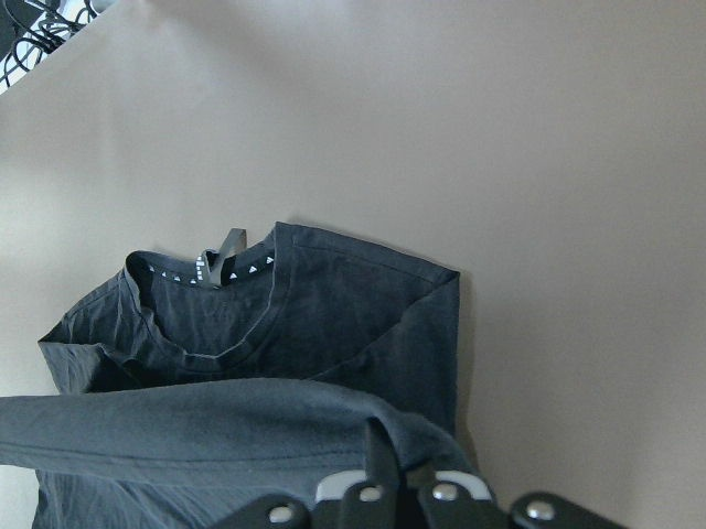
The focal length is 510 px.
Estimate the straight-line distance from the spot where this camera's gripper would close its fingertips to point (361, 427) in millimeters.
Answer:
38

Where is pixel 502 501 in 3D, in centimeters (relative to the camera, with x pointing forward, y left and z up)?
(33.3, -9.3, -15.8)

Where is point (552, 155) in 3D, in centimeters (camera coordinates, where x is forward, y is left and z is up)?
(32.8, -12.4, 6.8)

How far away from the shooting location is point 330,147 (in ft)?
1.37

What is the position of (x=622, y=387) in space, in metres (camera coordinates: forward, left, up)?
(0.300, -0.155, -0.075)

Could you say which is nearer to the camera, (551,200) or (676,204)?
(676,204)

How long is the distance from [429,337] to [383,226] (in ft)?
0.30

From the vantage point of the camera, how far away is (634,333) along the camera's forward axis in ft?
0.98

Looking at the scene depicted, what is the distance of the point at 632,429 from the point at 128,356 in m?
0.45

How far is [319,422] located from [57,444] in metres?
0.17

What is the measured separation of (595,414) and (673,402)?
1.67 inches

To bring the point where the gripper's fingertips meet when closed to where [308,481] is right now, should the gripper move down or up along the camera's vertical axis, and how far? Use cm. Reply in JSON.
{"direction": "down", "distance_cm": 3.5}

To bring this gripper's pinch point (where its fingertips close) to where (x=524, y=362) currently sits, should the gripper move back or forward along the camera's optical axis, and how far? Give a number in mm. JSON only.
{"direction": "forward", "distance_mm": 170}

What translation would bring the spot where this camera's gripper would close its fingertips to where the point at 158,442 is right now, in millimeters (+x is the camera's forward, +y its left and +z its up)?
(87, 108, -28)

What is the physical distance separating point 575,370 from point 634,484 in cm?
7.0

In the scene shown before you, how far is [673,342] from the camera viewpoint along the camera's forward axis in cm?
28.8

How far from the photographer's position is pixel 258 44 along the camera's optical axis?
471mm

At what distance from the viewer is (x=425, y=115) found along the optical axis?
0.38 metres

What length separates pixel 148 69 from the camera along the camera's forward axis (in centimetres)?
55.5

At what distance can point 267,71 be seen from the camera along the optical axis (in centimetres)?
46.2

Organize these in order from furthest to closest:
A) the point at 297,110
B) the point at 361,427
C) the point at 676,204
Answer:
the point at 297,110, the point at 676,204, the point at 361,427

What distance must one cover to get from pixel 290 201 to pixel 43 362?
40.7cm

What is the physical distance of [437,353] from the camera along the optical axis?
1.152ft

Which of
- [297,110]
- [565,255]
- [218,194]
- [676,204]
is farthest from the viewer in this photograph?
[218,194]

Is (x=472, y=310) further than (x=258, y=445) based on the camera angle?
Yes

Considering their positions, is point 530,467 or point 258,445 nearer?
point 258,445

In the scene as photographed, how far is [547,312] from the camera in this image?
12.76 inches
